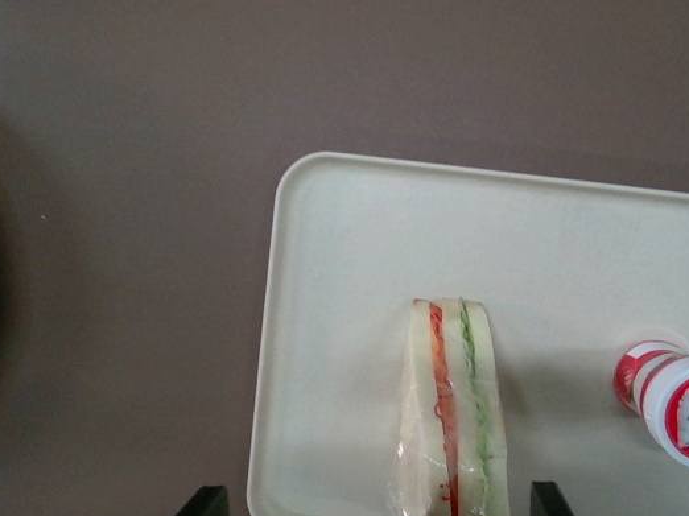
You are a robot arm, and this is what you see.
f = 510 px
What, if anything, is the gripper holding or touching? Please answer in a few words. Nothing that can be seen.
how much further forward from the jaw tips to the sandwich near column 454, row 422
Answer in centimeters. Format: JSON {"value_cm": 9.5}
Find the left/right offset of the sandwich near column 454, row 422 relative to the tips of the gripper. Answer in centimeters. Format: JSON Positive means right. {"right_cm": 3.3}
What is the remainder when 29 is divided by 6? The remainder is 5.
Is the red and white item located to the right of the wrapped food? Yes, the red and white item is to the right of the wrapped food.
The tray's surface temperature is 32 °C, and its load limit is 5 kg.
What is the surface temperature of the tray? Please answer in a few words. 32 °C
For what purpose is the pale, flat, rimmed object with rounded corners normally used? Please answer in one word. Carrying
